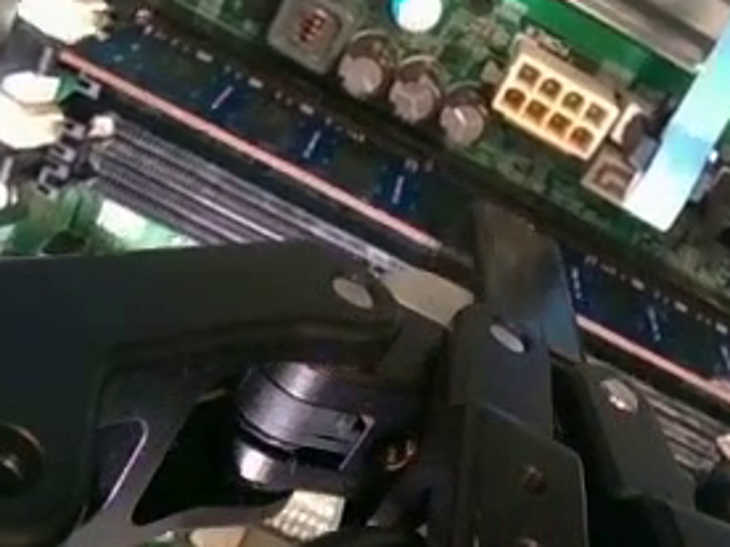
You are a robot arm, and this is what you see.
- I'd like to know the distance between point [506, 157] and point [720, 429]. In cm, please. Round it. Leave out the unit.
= 7
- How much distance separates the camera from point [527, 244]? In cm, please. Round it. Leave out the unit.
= 15
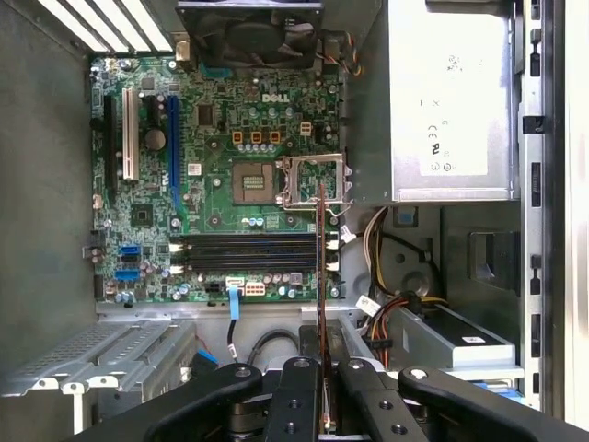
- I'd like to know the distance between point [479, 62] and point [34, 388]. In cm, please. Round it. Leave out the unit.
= 34
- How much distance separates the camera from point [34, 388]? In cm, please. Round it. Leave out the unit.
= 22
